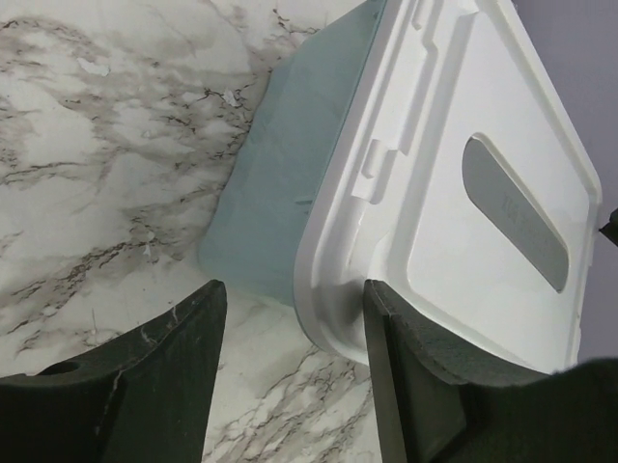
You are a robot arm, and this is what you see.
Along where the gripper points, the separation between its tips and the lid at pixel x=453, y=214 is 5.0 cm.
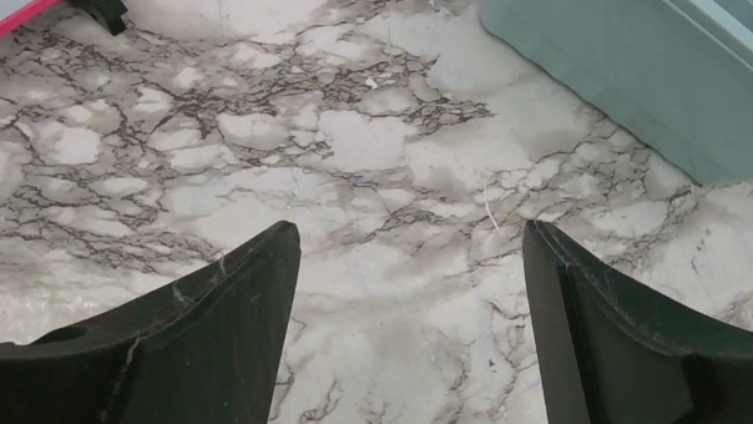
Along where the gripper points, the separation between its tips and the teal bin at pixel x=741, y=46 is 15.3 cm.
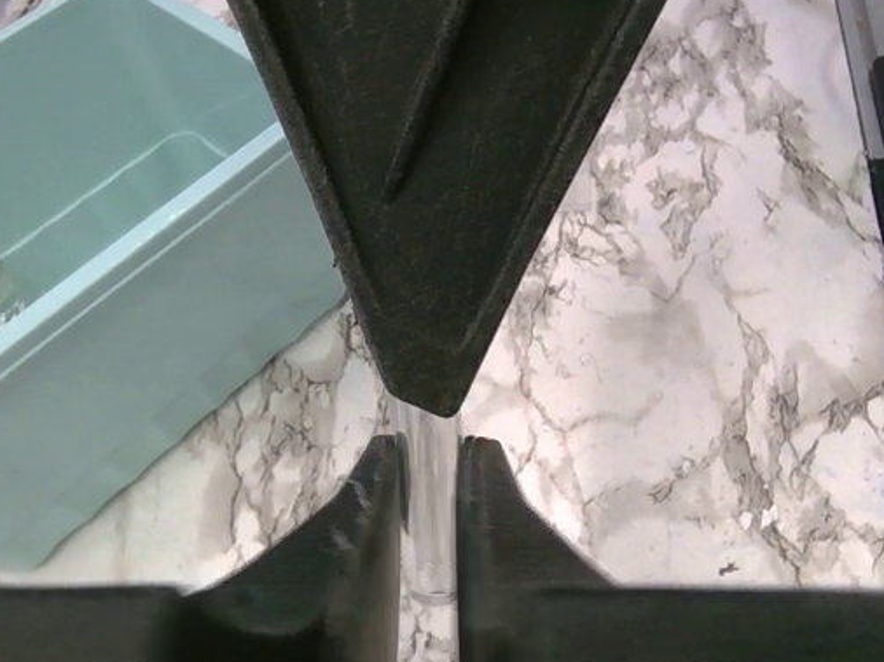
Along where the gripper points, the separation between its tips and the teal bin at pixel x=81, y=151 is 32.6 cm.
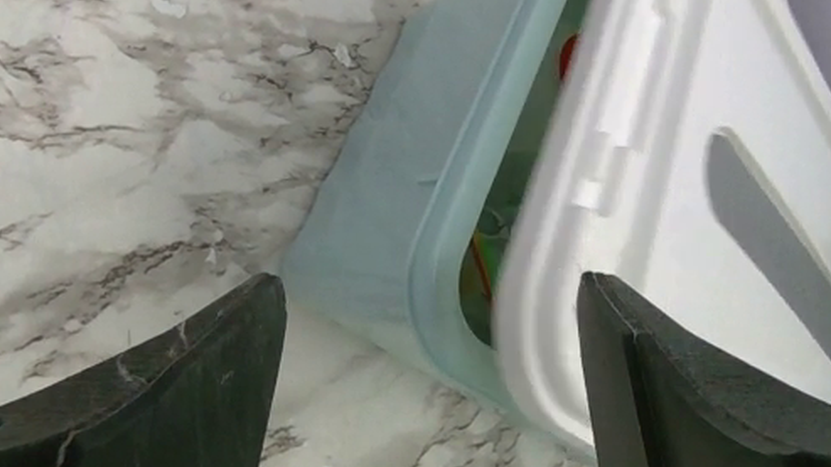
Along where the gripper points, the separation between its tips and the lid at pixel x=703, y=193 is 8.2 cm.
